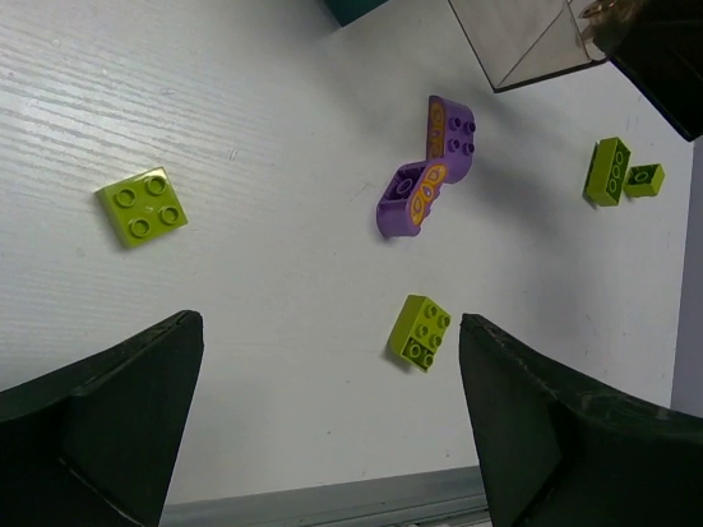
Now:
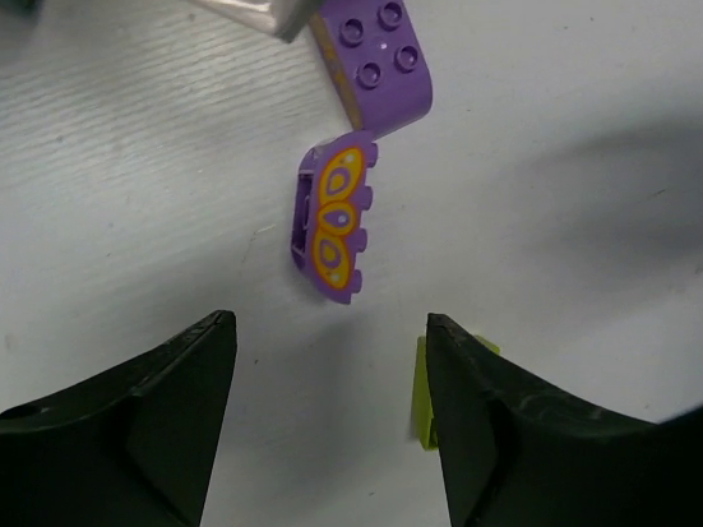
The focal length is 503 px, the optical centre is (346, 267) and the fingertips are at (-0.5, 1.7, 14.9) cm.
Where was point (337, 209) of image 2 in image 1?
[428, 187]
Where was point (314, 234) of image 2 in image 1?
[415, 192]
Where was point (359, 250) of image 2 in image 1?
[427, 213]
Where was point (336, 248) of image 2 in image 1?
[421, 204]
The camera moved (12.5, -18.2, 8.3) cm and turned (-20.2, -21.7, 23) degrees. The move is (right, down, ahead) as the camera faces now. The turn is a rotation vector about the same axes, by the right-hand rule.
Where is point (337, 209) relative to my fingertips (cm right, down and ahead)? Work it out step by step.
Match in image 1: (428, 187)
Lens distortion: small
With the camera's turn undone = (428, 187) rotated by (20.2, 21.7, -23) degrees = (579, -122)
Parallax in y = -122 - 209 = -331 px
Pixels from centre = -122 - 267 = -389 px
Depth = (focal length * move down - pixels from centre * move ahead) / parallax = (503 * (-18.2) - (-389) * 8.3) / (-331) = (-9154.6 - (-3228.7)) / (-331) = -5925.9 / (-331) = 17.9 cm
Right of the camera = (x - centre x) * depth / focal length = (337 - 346) * 17.9 / 503 = -0.3 cm
Down from the camera = (y - centre y) * depth / focal length = (209 - 267) * 17.9 / 503 = -2.1 cm
Offset = (right, down, depth) - fingertips = (-0.3, -2.1, 17.9) - (-0.5, 1.7, 14.9) = (0.2, -3.8, 3.0) cm
Between the fingers? no
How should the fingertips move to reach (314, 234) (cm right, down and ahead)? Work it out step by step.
Match in image 1: (415, 192)
Lens distortion: small
With the camera's turn undone = (415, 192) rotated by (20.2, 21.7, -23) degrees = (564, -104)
Parallax in y = -104 - 234 = -338 px
Pixels from centre = -104 - 267 = -371 px
Depth = (focal length * move down - pixels from centre * move ahead) / parallax = (503 * (-18.2) - (-371) * 8.3) / (-338) = (-9154.6 - (-3079.3)) / (-338) = -6075.3 / (-338) = 18.0 cm
Right of the camera = (x - centre x) * depth / focal length = (314 - 346) * 18.0 / 503 = -1.1 cm
Down from the camera = (y - centre y) * depth / focal length = (234 - 267) * 18.0 / 503 = -1.2 cm
Offset = (right, down, depth) - fingertips = (-1.1, -1.2, 18.0) - (-0.5, 1.7, 14.9) = (-0.6, -2.9, 3.1) cm
Between the fingers? no
